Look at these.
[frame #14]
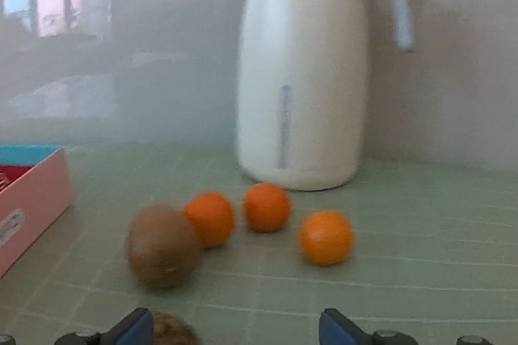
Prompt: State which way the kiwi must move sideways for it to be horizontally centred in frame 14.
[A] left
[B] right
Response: [B]

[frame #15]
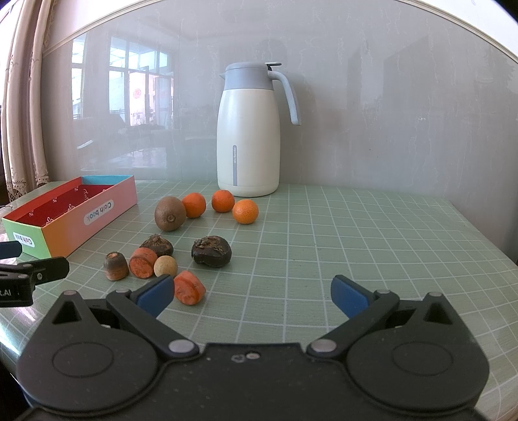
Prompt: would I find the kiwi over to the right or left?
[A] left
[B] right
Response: [A]

